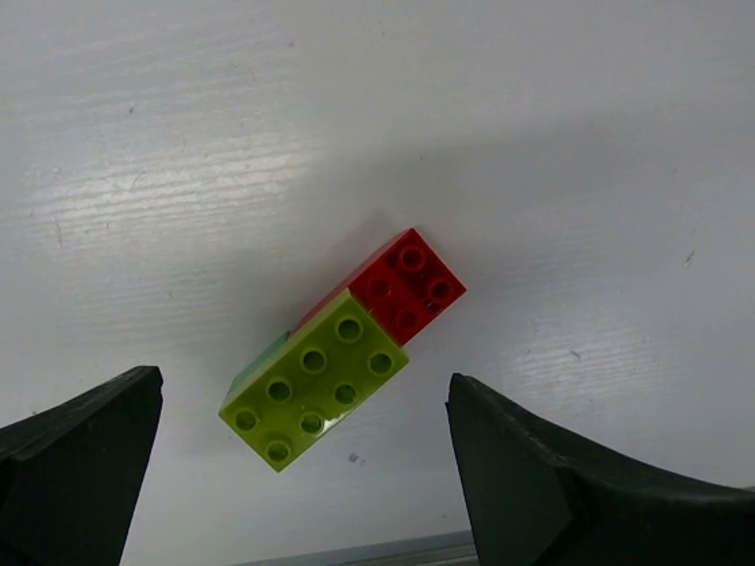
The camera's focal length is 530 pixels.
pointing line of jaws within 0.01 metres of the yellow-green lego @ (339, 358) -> no
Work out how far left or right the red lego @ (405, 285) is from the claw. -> right 3.6 centimetres
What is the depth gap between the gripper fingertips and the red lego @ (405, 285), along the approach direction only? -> 5.5 centimetres
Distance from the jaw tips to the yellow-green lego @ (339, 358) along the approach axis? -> 2.4 centimetres
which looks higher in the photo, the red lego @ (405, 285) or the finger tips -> the red lego @ (405, 285)
